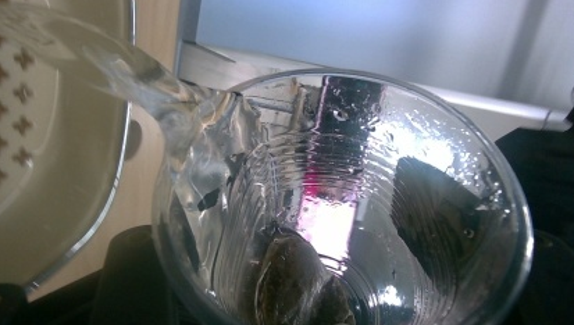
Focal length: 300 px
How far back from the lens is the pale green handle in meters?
I can't spot any pale green handle.
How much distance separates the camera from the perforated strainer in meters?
approx. 0.123 m
